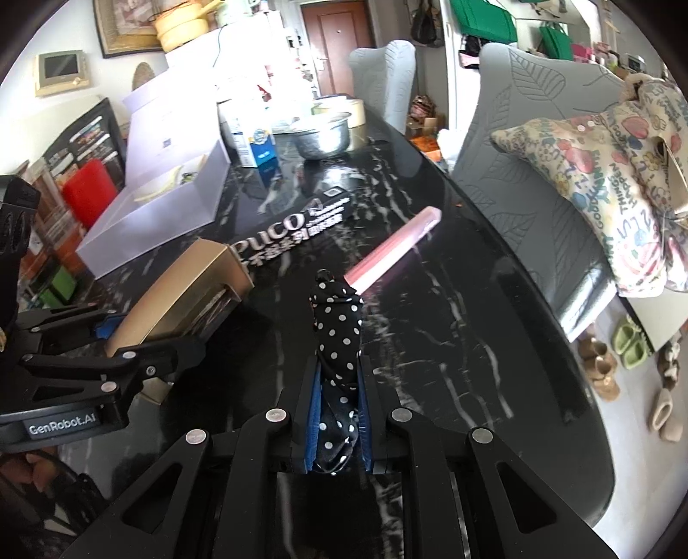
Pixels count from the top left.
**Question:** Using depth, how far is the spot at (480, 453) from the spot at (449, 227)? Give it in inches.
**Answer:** 7.5 inches

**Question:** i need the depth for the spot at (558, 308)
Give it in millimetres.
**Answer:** 245 millimetres

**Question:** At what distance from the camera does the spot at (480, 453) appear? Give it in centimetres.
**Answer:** 5.3 centimetres

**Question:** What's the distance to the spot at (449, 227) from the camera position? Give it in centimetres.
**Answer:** 20.6 centimetres

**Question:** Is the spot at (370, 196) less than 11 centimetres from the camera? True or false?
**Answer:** false

